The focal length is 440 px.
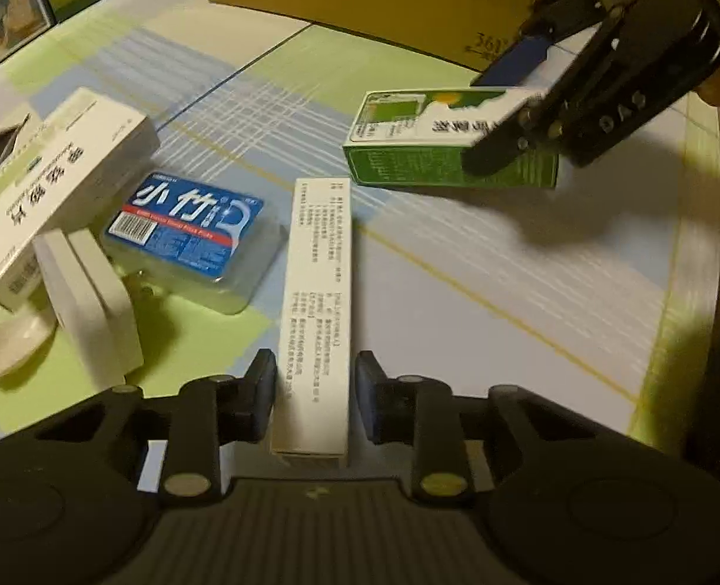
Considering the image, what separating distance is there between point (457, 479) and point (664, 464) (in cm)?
4.2

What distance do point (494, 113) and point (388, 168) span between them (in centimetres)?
6.9

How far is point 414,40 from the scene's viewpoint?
0.34 m

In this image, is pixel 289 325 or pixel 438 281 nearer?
pixel 289 325

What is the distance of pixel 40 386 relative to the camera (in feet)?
0.62

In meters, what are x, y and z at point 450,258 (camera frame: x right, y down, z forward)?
(0.051, -0.018, 0.242)

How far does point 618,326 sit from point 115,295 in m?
0.26

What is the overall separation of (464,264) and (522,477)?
7.09 inches

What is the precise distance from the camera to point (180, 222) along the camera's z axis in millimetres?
194

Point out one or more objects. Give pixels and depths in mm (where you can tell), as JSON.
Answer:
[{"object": "white adapter block", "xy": [90, 305], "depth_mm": 150}, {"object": "small white round lid", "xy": [5, 350], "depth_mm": 188}, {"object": "tabletop", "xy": [467, 288], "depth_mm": 232}, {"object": "blue-labelled clear plastic case", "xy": [193, 243]}, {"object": "slim white carton", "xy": [316, 305], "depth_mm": 187}, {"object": "larger white medicine box", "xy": [55, 197], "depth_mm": 178}]

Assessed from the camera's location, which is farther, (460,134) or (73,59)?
(73,59)

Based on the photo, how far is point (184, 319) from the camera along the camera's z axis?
215mm

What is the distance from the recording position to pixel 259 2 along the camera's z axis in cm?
36.2

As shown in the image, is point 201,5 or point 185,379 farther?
point 201,5

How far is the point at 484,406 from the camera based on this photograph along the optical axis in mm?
106

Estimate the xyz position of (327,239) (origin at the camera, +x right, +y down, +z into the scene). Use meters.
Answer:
(-0.015, -0.024, 0.203)

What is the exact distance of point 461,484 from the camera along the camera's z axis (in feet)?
0.23

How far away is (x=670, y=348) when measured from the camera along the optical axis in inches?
8.42
